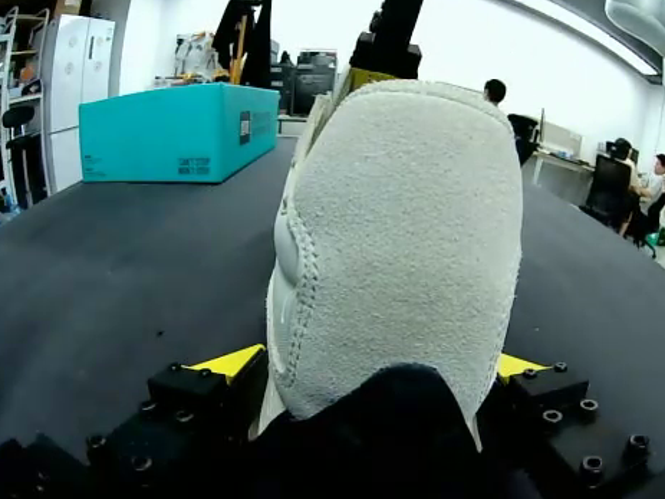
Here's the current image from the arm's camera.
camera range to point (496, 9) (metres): 2.16
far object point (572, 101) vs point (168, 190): point (572, 101)
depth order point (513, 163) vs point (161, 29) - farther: point (161, 29)
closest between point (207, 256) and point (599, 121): point (207, 256)
